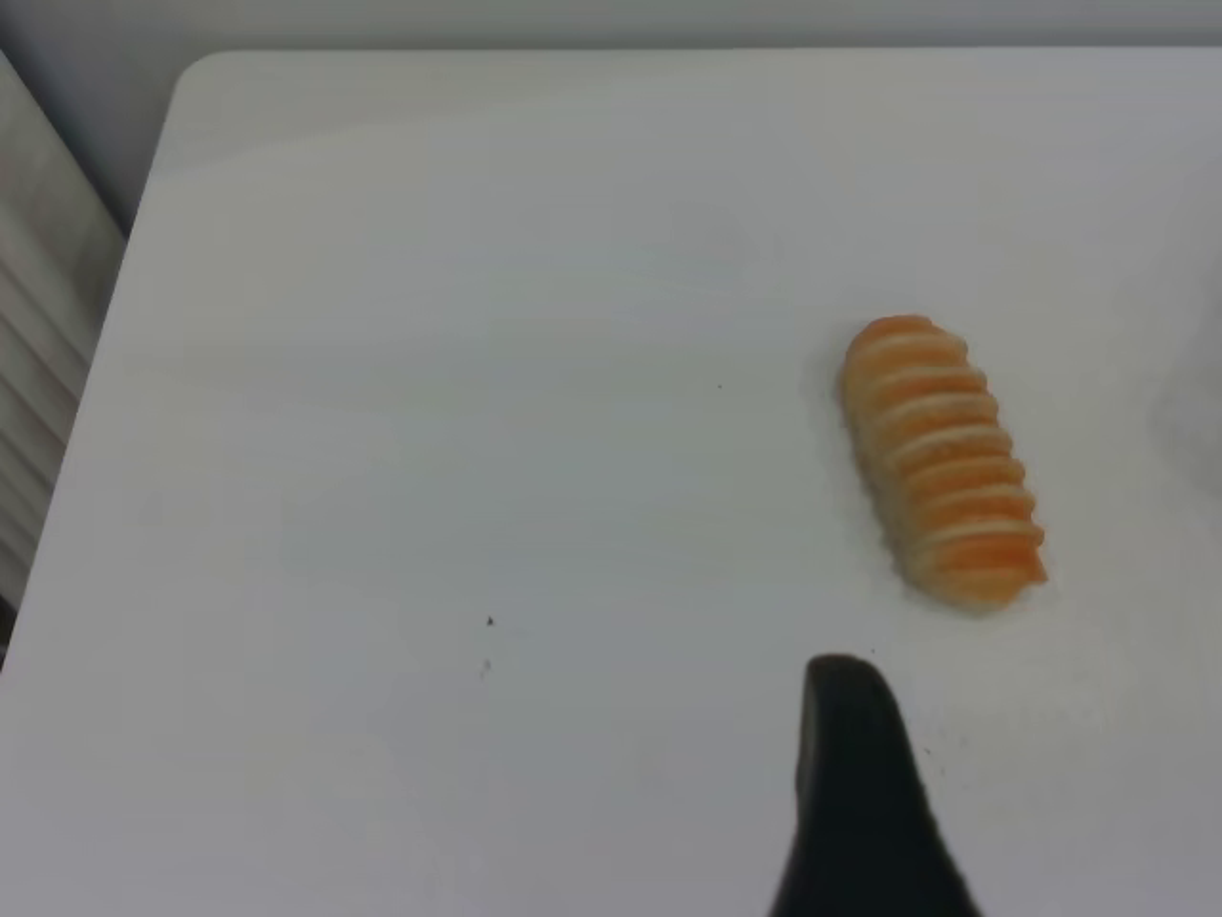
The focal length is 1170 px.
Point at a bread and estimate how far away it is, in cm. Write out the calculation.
Position in the image: (948, 465)
Endpoints: (881, 320), (997, 609)
Apparent size = √((997 − 881)² + (609 − 320)²) = 311 px
True size ≈ 14.4 cm
Distance from the camera = focal length × true size ÷ apparent size = 1170 × 14.4 ÷ 311 = 54.2 cm
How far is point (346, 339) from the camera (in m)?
0.593
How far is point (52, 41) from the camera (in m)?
0.692
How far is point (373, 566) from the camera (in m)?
0.530
